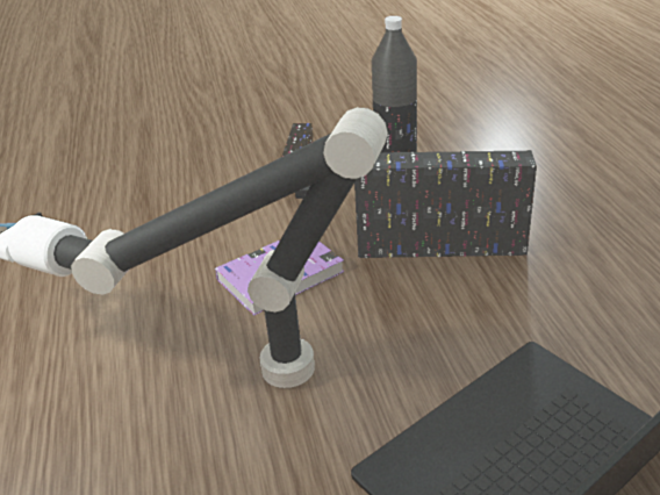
depth of the bottle located at (395,88)
Report lengths in inches. No need to be exact. Say it as you would aloud. fifty-five inches
How far back from the lens is pixel (264,279), in inches? No need to be exact. Say it as you would aloud. thirty-seven inches
Along the viewing direction, how far away is the laptop located at (526,443), in inches? No need to be exact. Say it as you would aloud. thirty-six inches
Depth of the box located at (446,205) from the viewer, in inches? No need to be exact. Say it as you would aloud. forty-eight inches
